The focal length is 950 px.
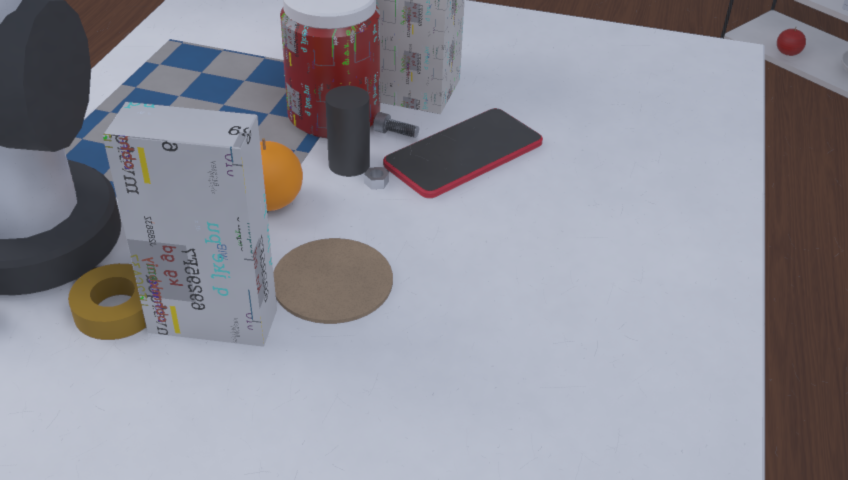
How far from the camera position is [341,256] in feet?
2.495

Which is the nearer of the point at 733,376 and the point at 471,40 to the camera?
the point at 733,376

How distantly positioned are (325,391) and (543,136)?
1.208 ft

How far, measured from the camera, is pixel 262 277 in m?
0.662

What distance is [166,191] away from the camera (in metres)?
0.605

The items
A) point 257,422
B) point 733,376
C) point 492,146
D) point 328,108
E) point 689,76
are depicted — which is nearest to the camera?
point 257,422

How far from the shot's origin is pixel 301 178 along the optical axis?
0.795m

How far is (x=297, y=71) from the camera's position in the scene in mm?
850

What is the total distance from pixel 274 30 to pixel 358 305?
17.68 inches

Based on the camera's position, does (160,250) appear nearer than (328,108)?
Yes

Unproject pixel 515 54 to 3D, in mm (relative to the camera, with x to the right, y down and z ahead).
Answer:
(99, -200, 1023)

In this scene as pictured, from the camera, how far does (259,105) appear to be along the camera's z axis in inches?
36.71

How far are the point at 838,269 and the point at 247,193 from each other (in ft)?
4.706

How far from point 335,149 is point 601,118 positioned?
27.4cm

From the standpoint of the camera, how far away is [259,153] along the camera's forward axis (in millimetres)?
619

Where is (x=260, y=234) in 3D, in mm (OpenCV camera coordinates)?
(-111, -4, 644)

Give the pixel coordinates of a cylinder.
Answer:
(348,130)

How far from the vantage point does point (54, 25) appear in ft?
2.139
